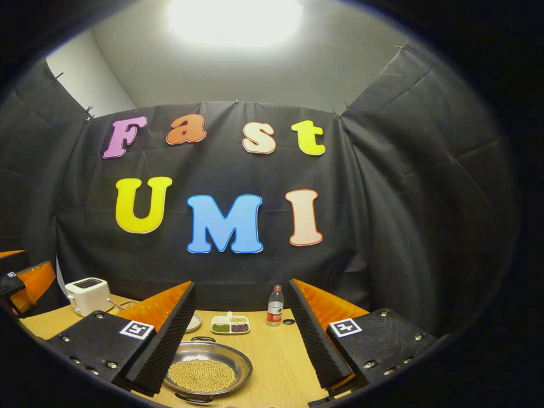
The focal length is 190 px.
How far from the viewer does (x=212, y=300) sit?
717 mm

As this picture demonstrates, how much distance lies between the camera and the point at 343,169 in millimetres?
941

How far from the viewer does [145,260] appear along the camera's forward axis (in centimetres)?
68.1

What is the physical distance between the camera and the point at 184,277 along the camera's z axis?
2.336 ft

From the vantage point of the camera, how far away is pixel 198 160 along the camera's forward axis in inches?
32.53

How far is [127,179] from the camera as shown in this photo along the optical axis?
720 mm

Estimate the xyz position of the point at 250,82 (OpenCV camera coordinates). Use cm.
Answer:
(-18.2, -178.9, 185.6)

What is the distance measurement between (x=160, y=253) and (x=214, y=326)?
460 millimetres

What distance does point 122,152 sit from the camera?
2.418 feet

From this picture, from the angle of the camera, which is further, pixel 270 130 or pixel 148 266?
pixel 270 130

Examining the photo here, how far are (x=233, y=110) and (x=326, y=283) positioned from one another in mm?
1189

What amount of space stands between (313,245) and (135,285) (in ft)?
3.07

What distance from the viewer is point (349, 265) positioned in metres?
0.82

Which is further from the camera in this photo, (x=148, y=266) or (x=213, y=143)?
(x=213, y=143)

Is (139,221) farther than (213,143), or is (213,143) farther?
(213,143)

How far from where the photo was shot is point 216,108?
906 mm

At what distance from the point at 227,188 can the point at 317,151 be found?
0.54m

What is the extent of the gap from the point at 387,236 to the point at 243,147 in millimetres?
853

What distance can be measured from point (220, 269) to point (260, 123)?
2.947 feet

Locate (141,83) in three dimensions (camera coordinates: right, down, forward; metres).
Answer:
(-1.660, -1.956, 1.472)

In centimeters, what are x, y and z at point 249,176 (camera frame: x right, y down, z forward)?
(-10.5, -15.0, 86.2)
